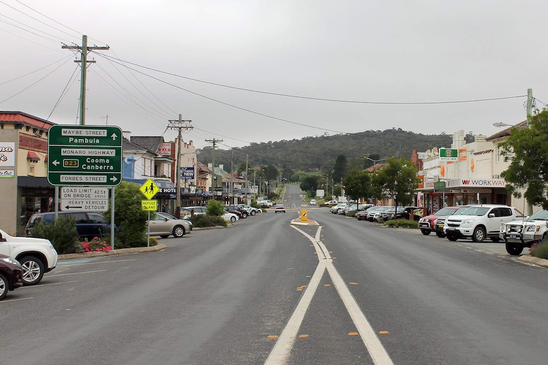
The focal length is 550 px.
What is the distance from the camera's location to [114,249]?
2328cm

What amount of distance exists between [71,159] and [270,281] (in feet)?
42.9

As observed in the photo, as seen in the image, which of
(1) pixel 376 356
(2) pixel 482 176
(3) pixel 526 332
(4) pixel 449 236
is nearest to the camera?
(1) pixel 376 356

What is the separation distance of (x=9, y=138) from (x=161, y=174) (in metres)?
30.6

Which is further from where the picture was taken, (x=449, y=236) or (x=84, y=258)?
(x=449, y=236)

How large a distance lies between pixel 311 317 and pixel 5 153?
26403 millimetres

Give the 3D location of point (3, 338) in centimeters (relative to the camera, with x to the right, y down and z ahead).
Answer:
(-397, 229, 811)

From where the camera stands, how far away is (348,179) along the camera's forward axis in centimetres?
7906

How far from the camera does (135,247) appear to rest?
24.1m

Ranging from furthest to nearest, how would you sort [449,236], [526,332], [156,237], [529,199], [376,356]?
[156,237] → [449,236] → [529,199] → [526,332] → [376,356]

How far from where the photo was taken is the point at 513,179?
20.3 m

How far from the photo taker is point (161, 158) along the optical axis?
195 feet

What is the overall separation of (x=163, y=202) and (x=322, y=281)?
49223mm

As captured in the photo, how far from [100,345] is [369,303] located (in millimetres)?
4947

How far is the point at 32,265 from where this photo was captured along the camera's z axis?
14.1 meters

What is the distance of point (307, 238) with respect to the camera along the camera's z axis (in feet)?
93.6

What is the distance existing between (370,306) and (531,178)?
1289 centimetres

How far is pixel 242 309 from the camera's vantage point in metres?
9.87

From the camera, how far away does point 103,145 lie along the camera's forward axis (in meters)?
23.2

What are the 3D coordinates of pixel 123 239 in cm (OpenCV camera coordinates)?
(-661, 251, 2422)

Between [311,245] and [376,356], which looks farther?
[311,245]

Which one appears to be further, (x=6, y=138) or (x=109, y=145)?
(x=6, y=138)

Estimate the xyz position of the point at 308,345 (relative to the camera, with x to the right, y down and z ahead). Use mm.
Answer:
(457, 2145, 7289)
